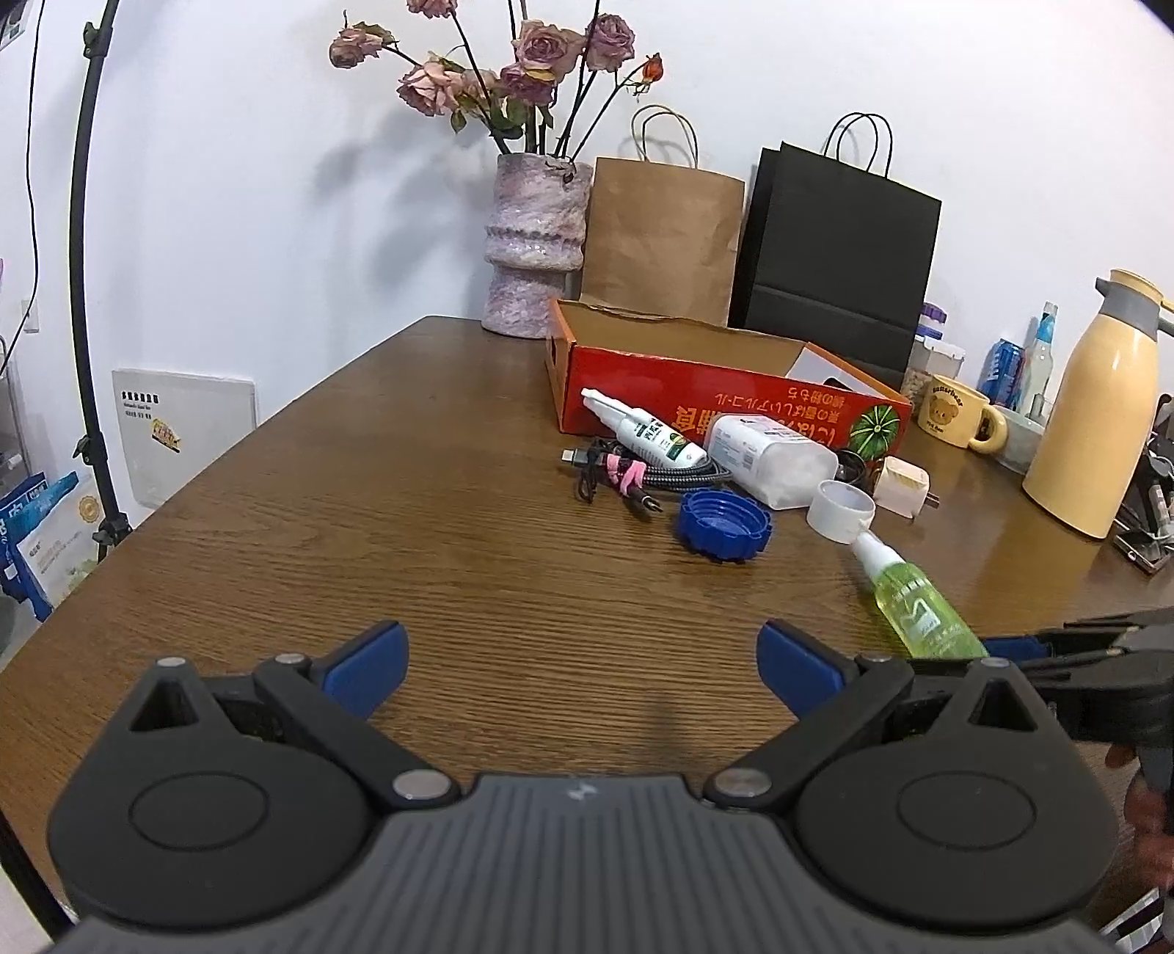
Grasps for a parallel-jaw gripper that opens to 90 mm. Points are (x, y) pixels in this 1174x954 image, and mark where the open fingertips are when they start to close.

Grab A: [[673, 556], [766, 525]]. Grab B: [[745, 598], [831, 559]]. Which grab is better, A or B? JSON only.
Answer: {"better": "A", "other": "misses"}

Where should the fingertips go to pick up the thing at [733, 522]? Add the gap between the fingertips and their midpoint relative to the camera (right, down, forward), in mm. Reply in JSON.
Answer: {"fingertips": [[660, 517], [781, 556]], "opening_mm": 75, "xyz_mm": [79, 27, 310]}

